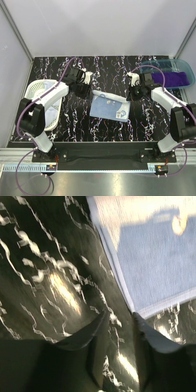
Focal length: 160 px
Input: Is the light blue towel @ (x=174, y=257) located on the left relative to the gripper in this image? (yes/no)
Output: no
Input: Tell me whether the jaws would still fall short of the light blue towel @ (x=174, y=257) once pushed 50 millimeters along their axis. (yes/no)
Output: yes
